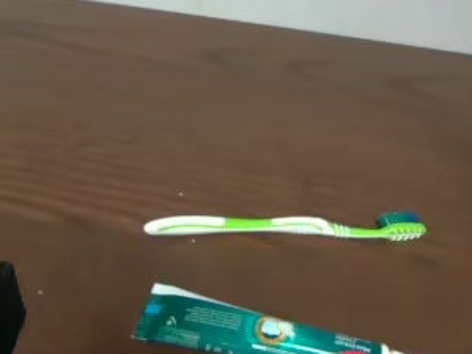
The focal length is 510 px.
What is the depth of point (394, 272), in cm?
31.9
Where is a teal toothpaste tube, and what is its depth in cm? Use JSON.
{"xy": [189, 321], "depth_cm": 26.0}
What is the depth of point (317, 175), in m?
0.389
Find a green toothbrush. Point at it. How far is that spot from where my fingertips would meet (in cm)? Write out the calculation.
Where the fingertips would meet: at (246, 284), depth ≈ 9.5 cm
Green toothbrush: at (398, 225), depth ≈ 35.0 cm
Ahead = object depth − fingertip depth = 35.0 − 9.5 = 25.5 cm
Right of the fingertips ≈ 10.2 cm
Down from the fingertips ≈ 5.0 cm
Straight-line distance = √(ahead² + right² + down²) = √(25.5² + 10.2² + 5.0²) = 27.9 cm
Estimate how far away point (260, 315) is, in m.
0.262
